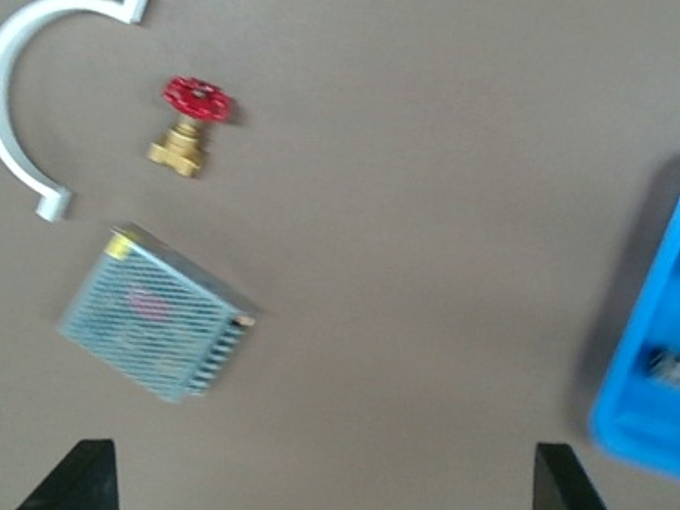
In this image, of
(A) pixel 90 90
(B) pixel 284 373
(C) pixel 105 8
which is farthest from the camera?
(B) pixel 284 373

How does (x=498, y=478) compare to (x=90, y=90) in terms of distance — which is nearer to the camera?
(x=90, y=90)

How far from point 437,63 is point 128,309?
31.8 centimetres

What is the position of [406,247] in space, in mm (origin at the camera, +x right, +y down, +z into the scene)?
(56, -7, 592)

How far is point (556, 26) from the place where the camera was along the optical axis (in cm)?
54.5

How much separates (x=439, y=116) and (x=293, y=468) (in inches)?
13.16

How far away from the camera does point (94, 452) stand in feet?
0.48

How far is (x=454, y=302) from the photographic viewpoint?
600 mm

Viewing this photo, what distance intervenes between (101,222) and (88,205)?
1.7 cm

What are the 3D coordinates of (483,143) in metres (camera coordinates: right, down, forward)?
(0.117, -0.091, 0.569)

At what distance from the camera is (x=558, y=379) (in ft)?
2.00

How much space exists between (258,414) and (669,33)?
467mm

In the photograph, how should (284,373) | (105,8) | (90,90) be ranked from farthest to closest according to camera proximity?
(284,373) > (90,90) > (105,8)

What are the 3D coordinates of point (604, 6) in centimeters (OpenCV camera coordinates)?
(20.9, -19.6, 53.9)

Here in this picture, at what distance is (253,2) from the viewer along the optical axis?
0.56m

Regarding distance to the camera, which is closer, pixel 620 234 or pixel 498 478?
pixel 620 234

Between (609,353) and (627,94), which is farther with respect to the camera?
(609,353)

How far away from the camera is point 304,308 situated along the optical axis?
60.9 cm

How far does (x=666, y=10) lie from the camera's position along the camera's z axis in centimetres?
53.6

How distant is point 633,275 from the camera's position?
58.6cm

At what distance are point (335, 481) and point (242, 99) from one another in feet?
1.13

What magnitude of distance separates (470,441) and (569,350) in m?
0.12

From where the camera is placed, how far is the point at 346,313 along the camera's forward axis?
0.61m
